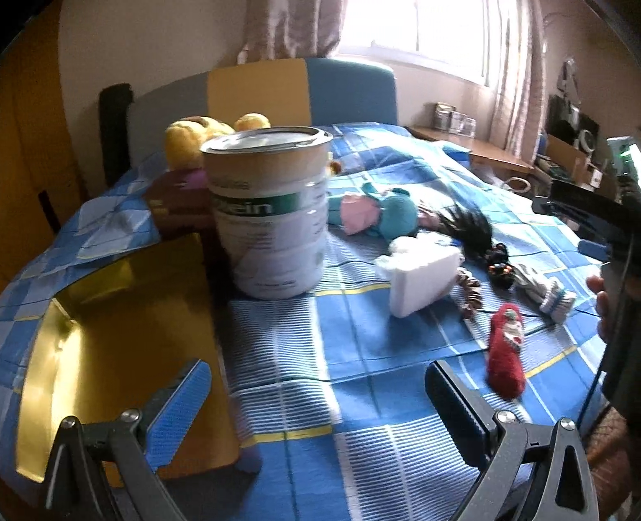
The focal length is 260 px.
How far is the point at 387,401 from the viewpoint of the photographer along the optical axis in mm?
184

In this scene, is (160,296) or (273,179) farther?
(160,296)

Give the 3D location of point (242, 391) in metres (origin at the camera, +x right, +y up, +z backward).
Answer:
(-0.066, -0.108, -0.189)

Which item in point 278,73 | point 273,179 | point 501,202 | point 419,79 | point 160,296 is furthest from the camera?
point 419,79

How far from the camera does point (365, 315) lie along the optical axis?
262mm

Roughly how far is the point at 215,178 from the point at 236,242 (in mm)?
66

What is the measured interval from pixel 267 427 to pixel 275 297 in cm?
14.2

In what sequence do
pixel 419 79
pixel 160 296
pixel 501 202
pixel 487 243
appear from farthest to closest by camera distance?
1. pixel 419 79
2. pixel 501 202
3. pixel 487 243
4. pixel 160 296

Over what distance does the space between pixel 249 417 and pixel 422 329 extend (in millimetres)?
188

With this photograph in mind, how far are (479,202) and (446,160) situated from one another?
310mm

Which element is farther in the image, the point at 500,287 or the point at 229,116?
the point at 229,116

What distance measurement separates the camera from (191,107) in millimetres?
758

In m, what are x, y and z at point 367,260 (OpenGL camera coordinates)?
(0.062, 0.000, -0.337)

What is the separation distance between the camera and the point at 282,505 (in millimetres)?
116

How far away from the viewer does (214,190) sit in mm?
215

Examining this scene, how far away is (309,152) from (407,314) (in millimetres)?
186

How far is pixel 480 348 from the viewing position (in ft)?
0.726

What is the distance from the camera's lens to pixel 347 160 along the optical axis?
624 mm

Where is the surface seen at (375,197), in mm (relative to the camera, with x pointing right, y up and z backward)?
(80, 94, -367)

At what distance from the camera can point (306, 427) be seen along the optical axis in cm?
16.4

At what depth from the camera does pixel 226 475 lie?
0.132m

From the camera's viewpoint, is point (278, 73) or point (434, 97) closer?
point (278, 73)

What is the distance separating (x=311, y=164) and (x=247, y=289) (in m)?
0.151
